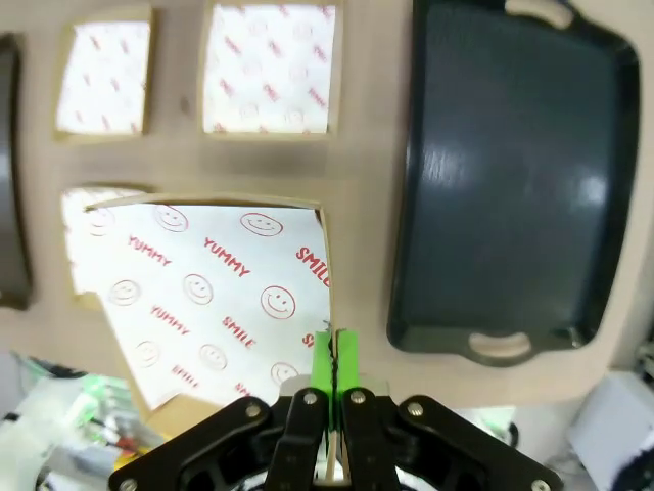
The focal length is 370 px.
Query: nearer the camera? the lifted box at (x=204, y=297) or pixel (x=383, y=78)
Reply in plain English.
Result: The lifted box at (x=204, y=297) and pixel (x=383, y=78) differ in depth, and the closer of them is the lifted box at (x=204, y=297).
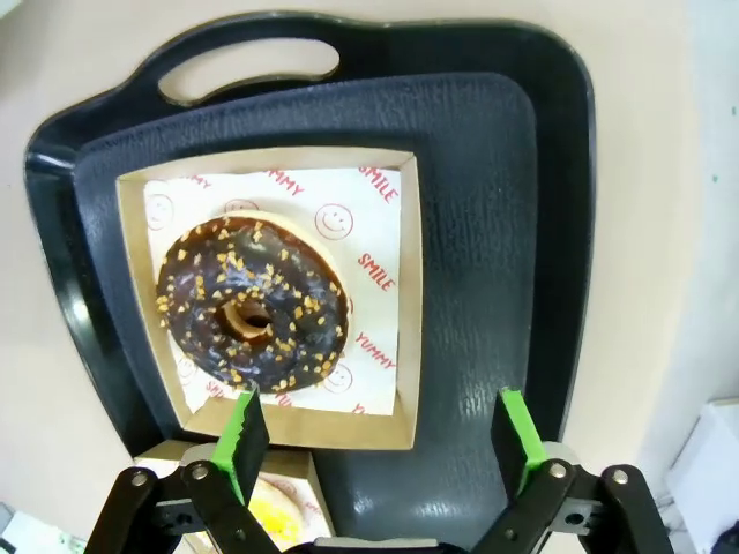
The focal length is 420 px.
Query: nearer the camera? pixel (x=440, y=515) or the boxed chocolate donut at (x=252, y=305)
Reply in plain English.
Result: Pixel (x=440, y=515) and the boxed chocolate donut at (x=252, y=305) differ in depth, and the closer of them is the boxed chocolate donut at (x=252, y=305).
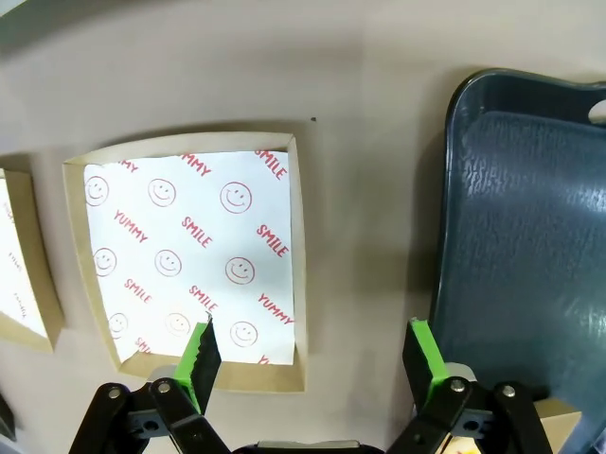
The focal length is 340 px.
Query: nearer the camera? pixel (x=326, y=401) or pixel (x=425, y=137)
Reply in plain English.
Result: Pixel (x=326, y=401) and pixel (x=425, y=137) differ in depth, and the closer of them is pixel (x=425, y=137).
